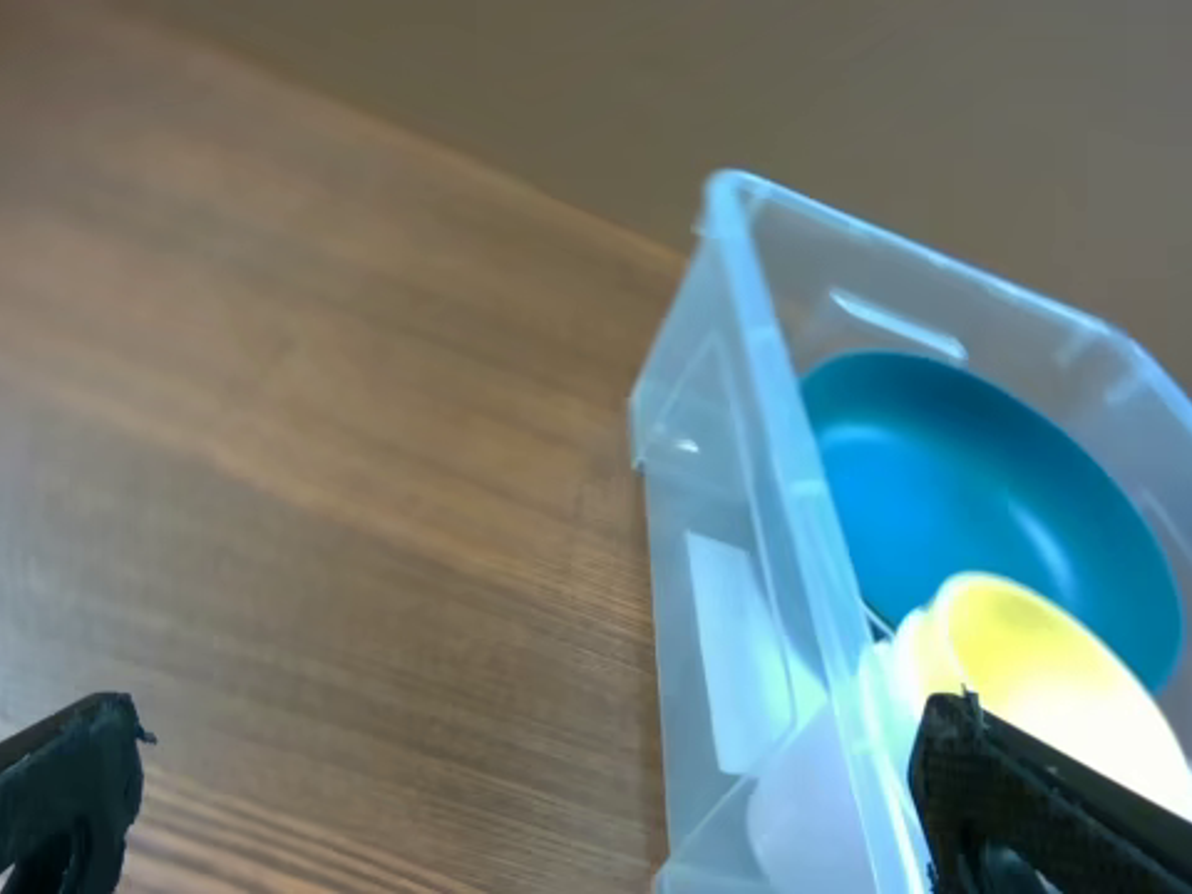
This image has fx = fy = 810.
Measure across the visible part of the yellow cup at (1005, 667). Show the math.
Real size ~ 7.6 cm
Edges: (896, 632), (1163, 718)
Size in the image = sqrt((1163 - 896)**2 + (718 - 632)**2) = 281 px
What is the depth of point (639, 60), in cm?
55.5
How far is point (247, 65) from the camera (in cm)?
59.3
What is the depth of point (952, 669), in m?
0.211
